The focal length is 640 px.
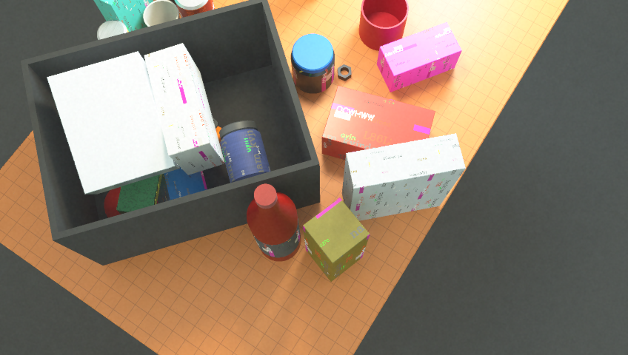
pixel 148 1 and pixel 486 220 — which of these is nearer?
pixel 148 1

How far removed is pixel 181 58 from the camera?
0.990m

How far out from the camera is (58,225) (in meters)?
0.927

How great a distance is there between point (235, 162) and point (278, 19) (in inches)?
15.01

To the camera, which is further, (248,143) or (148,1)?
(148,1)

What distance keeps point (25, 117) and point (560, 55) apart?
1771 mm

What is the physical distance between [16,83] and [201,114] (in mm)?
1425

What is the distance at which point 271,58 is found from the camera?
1192 millimetres

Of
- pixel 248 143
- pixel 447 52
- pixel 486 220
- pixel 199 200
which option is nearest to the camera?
pixel 199 200

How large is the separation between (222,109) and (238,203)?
0.266 metres

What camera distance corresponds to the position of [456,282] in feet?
6.219

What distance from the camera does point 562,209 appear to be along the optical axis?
195.7cm

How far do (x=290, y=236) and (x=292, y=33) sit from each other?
46.9 cm

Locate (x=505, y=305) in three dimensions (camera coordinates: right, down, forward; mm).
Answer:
(564, 376, 1874)

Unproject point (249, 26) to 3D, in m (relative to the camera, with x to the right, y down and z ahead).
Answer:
(-0.110, -0.257, 1.079)

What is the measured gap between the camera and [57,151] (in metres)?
1.018

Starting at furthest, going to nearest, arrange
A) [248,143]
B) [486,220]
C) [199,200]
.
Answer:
[486,220] → [248,143] → [199,200]

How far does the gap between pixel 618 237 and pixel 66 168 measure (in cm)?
161.2

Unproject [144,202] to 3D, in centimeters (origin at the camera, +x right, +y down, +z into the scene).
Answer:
(-27.5, 4.0, 102.9)

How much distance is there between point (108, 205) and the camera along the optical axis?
1.080 metres

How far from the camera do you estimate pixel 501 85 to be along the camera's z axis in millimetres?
1215

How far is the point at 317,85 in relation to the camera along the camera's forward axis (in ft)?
3.856
